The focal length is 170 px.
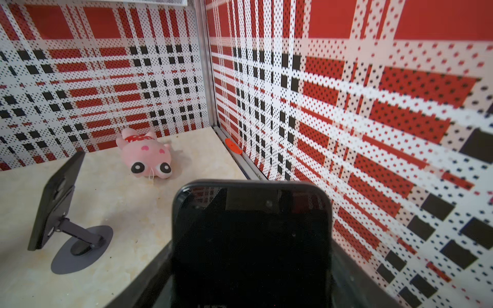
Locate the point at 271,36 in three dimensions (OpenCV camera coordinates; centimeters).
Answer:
(4.1, -19.9, 32.3)

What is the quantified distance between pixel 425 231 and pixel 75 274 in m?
0.496

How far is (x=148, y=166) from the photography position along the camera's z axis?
0.431 m

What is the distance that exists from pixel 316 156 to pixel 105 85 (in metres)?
0.686

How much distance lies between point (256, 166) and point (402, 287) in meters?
0.392

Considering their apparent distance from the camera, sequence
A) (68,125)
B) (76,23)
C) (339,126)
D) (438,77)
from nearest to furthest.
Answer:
(438,77), (339,126), (76,23), (68,125)

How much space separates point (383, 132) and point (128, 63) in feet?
2.344

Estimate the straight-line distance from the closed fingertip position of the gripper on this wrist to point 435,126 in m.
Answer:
0.196

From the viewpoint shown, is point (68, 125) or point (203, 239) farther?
point (68, 125)

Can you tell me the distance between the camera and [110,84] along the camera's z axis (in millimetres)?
574

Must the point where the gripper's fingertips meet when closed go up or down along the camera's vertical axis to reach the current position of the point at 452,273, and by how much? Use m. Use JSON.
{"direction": "down", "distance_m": 0.069}

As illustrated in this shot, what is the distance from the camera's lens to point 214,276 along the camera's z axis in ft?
0.247

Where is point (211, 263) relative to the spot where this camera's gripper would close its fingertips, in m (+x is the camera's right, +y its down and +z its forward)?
(-0.016, -0.004, -0.019)

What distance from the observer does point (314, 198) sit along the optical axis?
76 mm

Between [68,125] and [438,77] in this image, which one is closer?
[438,77]

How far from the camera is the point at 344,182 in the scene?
26.9cm

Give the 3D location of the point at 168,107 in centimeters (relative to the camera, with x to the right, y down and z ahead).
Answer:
(-32.4, -16.3, 68.6)

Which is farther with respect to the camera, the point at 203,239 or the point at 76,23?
the point at 76,23

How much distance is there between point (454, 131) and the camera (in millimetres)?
147

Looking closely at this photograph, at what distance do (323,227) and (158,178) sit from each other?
481 millimetres

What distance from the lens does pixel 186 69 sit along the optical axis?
65.6cm

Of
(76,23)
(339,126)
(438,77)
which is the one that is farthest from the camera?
(76,23)

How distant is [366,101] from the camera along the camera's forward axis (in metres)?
0.206

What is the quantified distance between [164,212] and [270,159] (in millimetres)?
281

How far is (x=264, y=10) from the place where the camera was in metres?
0.318

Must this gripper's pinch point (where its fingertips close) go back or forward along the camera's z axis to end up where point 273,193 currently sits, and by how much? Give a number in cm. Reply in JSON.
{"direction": "back", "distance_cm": 1.9}

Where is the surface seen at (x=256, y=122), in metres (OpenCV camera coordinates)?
(0.020, -0.073, 0.482)
